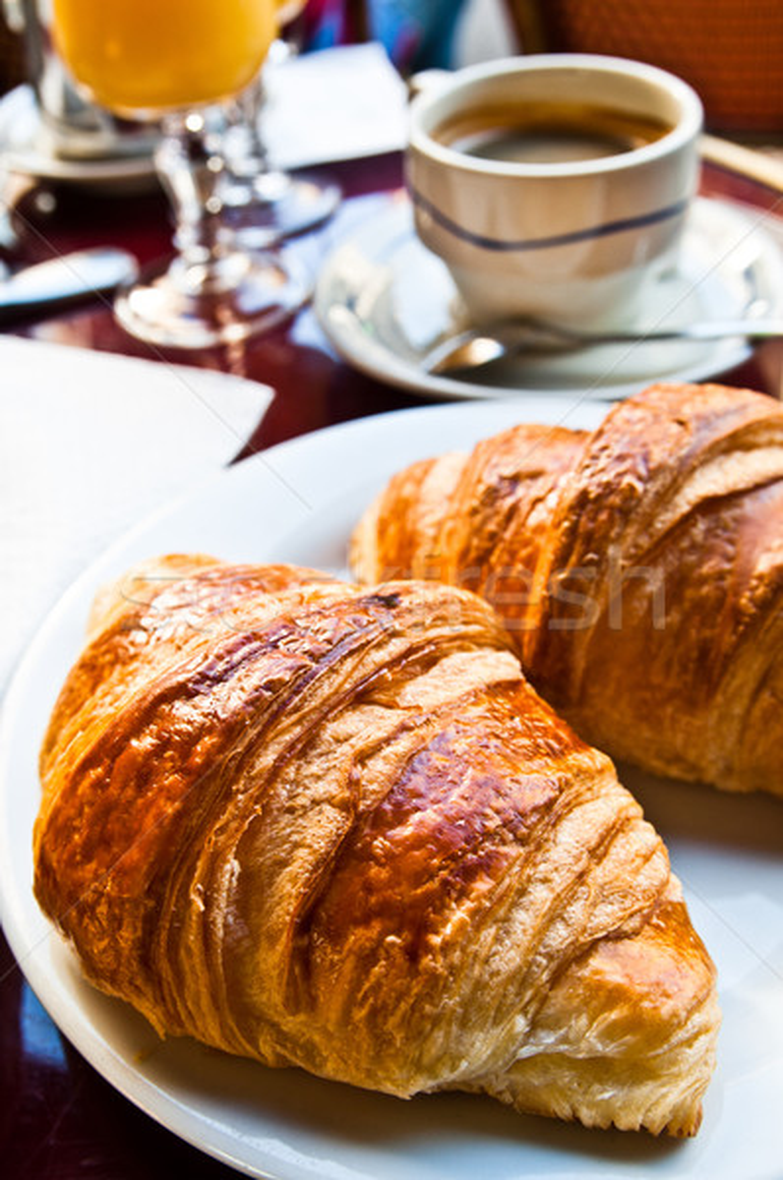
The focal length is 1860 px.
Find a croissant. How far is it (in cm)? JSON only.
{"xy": [366, 852], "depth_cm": 35.7}
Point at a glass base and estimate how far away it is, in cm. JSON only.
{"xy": [213, 301], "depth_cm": 58.0}
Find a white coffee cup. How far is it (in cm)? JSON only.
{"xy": [551, 187], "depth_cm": 49.4}
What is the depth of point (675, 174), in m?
0.501
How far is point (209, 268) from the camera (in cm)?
59.2
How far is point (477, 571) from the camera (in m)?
0.417
